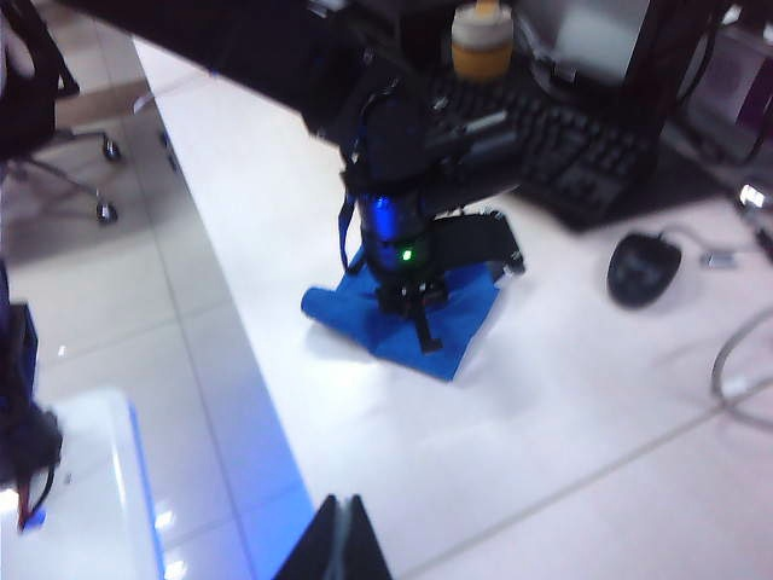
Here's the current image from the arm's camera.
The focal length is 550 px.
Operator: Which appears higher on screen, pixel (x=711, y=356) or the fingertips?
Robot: Pixel (x=711, y=356) is higher in the 2D image.
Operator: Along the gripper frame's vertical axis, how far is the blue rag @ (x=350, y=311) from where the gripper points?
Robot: It's 207 millimeters down.
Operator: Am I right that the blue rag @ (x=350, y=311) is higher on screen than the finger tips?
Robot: Yes.
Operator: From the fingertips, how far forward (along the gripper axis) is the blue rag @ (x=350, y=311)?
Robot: That'd be 366 millimeters.
